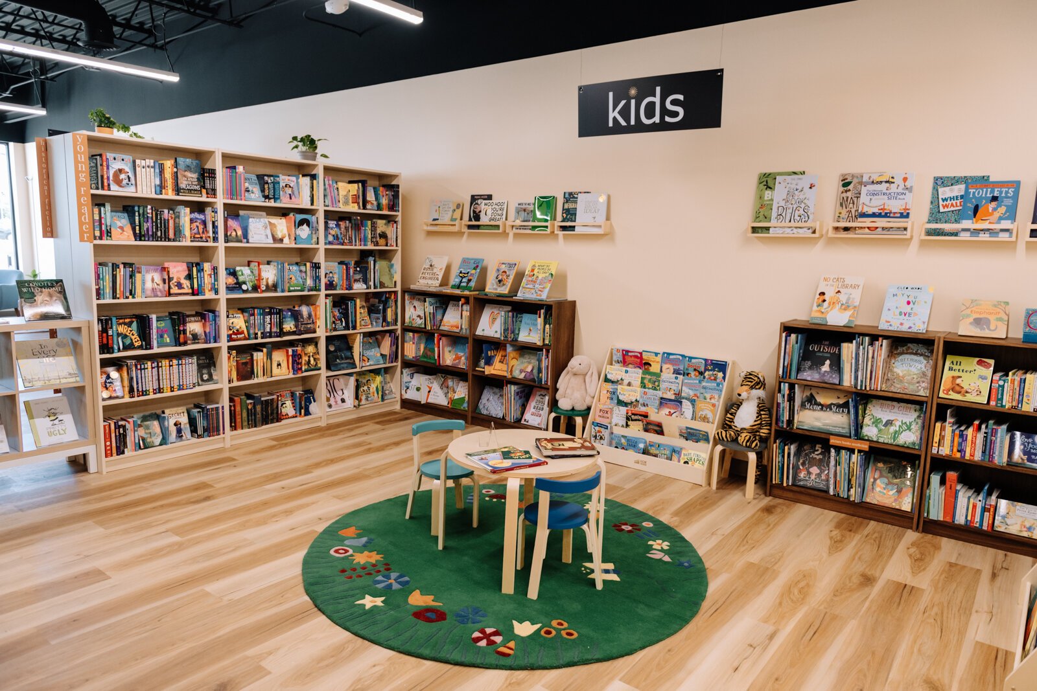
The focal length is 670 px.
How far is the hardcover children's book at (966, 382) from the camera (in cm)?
397.9
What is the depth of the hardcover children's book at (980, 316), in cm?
398.2
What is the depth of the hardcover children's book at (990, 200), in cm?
401.6
